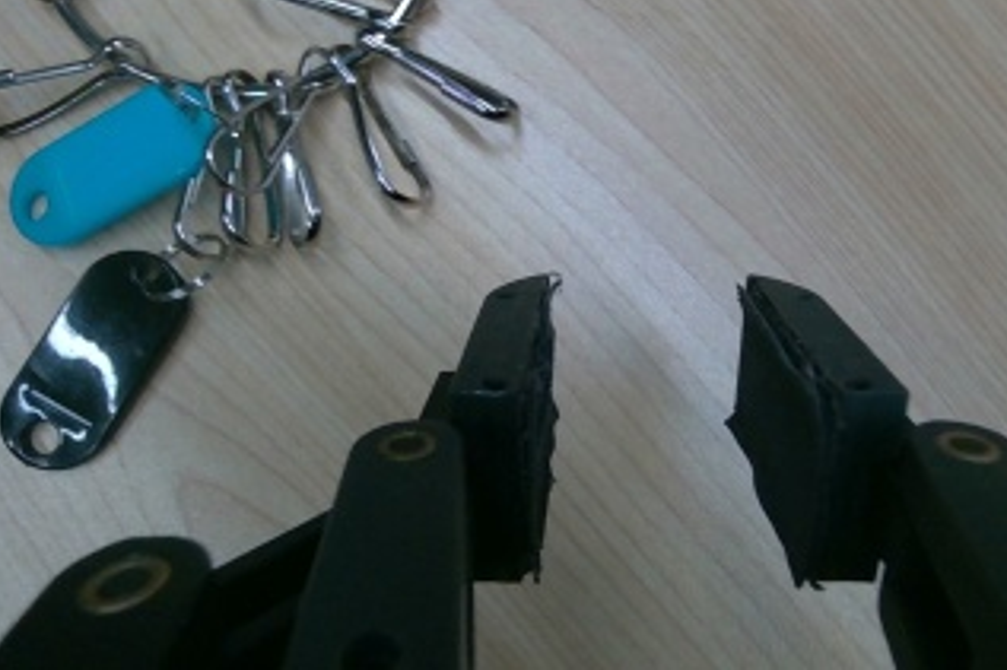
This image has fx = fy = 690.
How long is the black tag seen at (93, 360) please, in centimetres?

5 centimeters.

What depth would a depth sensor at the camera report for the blue tag seen at (106, 163)?
A. 35 centimeters
B. 22 centimeters
C. 14 centimeters

C

The black tag seen at (93, 360): how wide?
A. 1 centimeter
B. 4 centimeters
C. 2 centimeters
D. 6 centimeters

C

